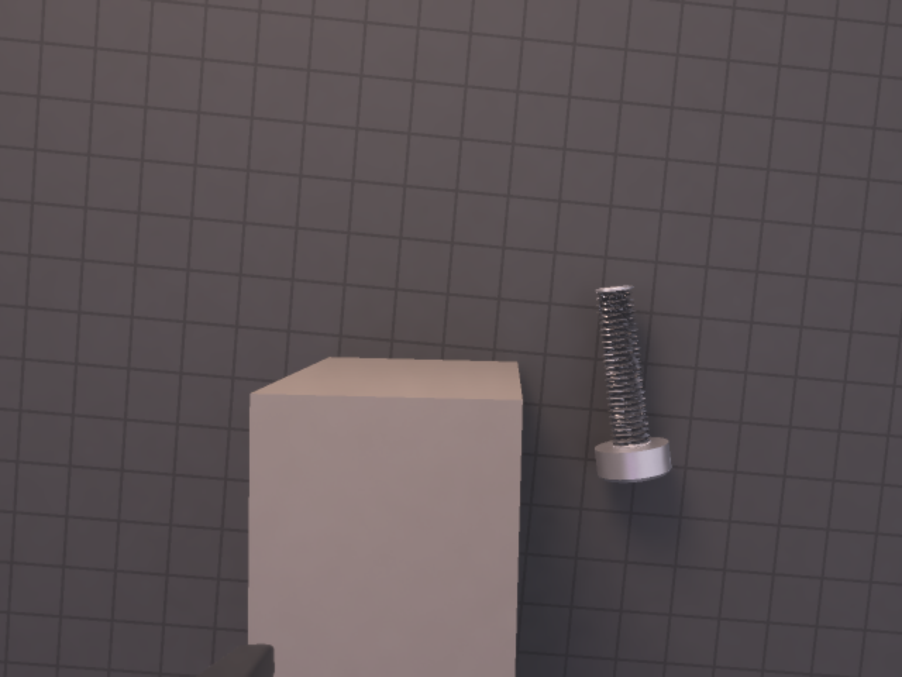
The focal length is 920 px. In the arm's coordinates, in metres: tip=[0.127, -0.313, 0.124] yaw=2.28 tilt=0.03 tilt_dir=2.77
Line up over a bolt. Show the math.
Bolt: pixel (626, 398)
Going straight down, the gripper lands at: (550, 473)
Error right in the image: about 0.022 m
Error up in the image: about 0.026 m
Image right, in the arm's axes = (cos(yaw), sin(yaw)) = (cos(2.28), sin(2.28)) = (-0.651, 0.759)
Image up, in the arm's axes = (-sin(yaw), cos(yaw)) = (-0.759, -0.651)
Move = error right * image right + error up * image up = 0.022 * (-0.651, 0.759) + 0.026 * (-0.759, -0.651) = (-0.034, 0.000) m
Target = tip + move = (0.127, -0.313) + (-0.034, 0.000) = (0.093, -0.313) m
Distance to move = sqrt((-0.034)^2 + 0.000^2) = 0.034 m
Lined up to begin with (within 0.02 m)? 0.034 >= 0.02, so no
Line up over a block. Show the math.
Block: pixel (386, 518)
Going straight down, the gripper lands at: (550, 473)
Error right in the image: about -0.040 m
Error up in the image: about 0.010 m (measured in the arm's xy plane; from this camera angle, the point appears below the landing spot)
Image right, in the arm's axes = (cos(yaw), sin(yaw)) = (cos(2.28), sin(2.28)) = (-0.651, 0.759)
Image up, in the arm's axes = (-sin(yaw), cos(yaw)) = (-0.759, -0.651)
Move = error right * image right + error up * image up = -0.040 * (-0.651, 0.759) + 0.010 * (-0.759, -0.651) = (0.018, -0.037) m
Target = tip + move = (0.127, -0.313) + (0.018, -0.037) = (0.145, -0.350) m
Distance to move = sqrt(0.018^2 + (-0.037)^2) = 0.041 m
Lined up to begin with (within 0.02 m)? 0.041 >= 0.02, so no
